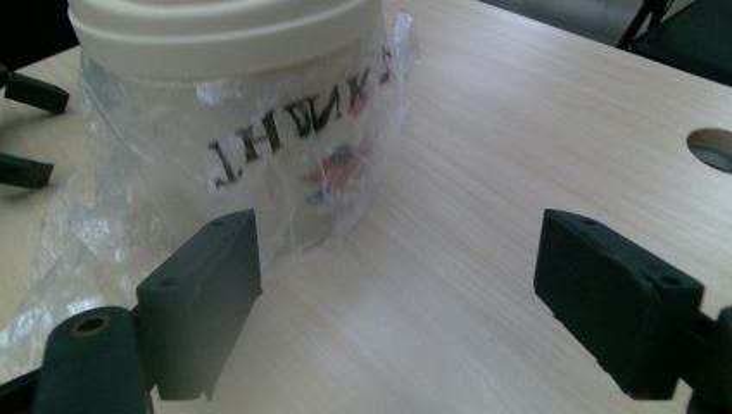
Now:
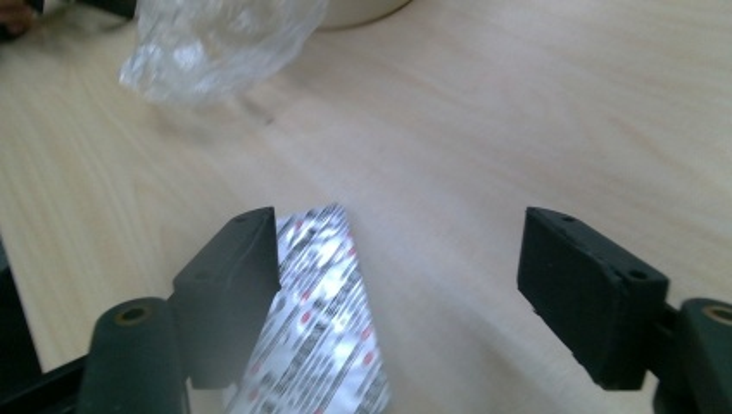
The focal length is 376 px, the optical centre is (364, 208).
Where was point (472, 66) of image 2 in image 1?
[405, 331]
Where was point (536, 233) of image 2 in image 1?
on the gripper
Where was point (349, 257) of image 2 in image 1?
out of view
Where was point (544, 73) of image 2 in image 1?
[477, 352]
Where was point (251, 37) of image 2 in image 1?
hidden
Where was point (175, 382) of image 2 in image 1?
on the gripper
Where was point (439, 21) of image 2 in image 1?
[376, 255]
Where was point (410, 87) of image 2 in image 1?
[340, 354]
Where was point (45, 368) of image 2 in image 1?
out of view
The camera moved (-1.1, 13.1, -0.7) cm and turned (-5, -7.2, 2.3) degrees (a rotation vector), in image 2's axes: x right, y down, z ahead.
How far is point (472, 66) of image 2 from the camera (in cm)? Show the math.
In image 1: (405, 331)
Lens distortion: small
Corrected for the turn = (405, 331) rotated by (5, 7.2, -2.3) degrees = (456, 295)
Parallax in y = 295 − 66 = 229 px
Pixels from centre = 295 − 208 = 87 px
Depth = (focal length × move down − pixels from centre × move ahead) ÷ parallax = (376 × 13.1 − 87 × (-0.7)) ÷ 229 = (4925.6 − (-60.9)) ÷ 229 = 4986.5 ÷ 229 = 21.8 cm
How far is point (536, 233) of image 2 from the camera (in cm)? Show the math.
In image 1: it moves with the camera, so can't triangulate
Depth ≈ 9.1 cm
